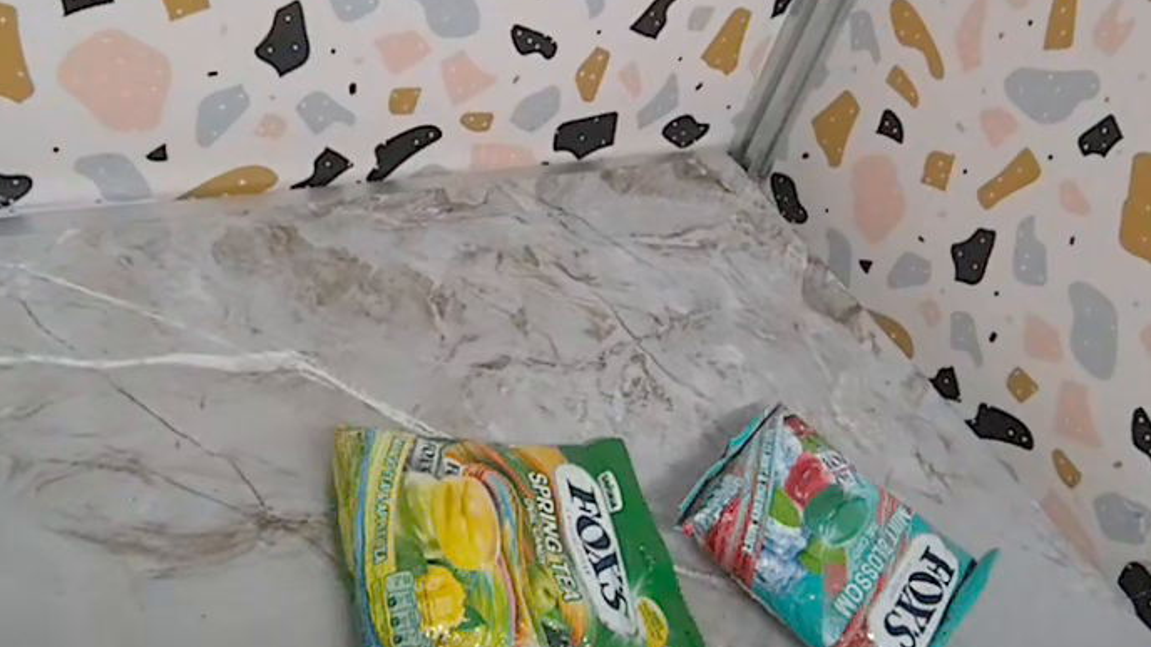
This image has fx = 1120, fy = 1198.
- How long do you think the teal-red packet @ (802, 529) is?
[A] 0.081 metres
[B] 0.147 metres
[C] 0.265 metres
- B
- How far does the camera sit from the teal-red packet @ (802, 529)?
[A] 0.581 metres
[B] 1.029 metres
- A
